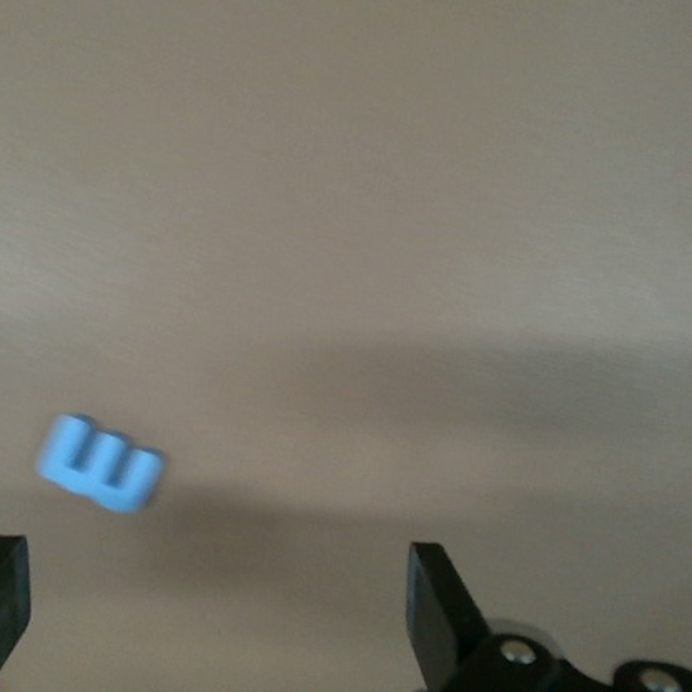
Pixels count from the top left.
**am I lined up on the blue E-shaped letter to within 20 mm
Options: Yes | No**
No

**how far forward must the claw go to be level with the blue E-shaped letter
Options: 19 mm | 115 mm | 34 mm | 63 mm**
63 mm

